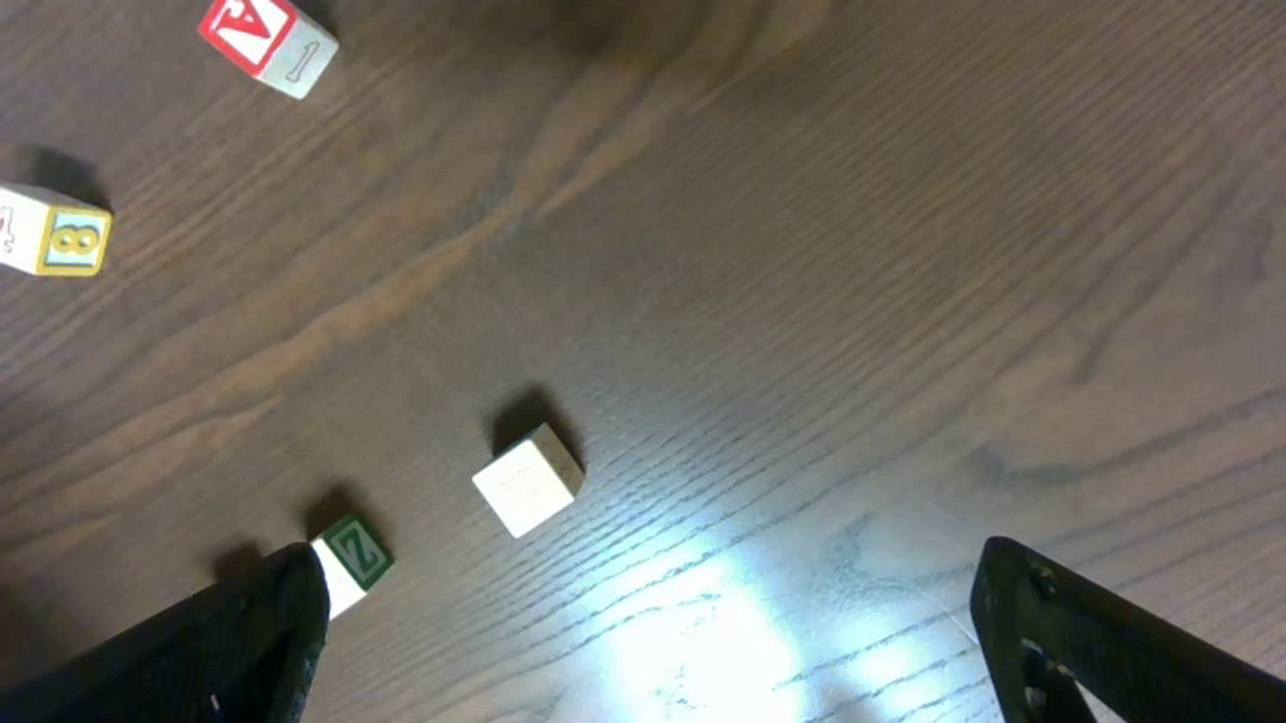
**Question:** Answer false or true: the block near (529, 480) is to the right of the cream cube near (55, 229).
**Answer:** true

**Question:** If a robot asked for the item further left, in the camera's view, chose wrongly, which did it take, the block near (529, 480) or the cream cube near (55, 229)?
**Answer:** the block

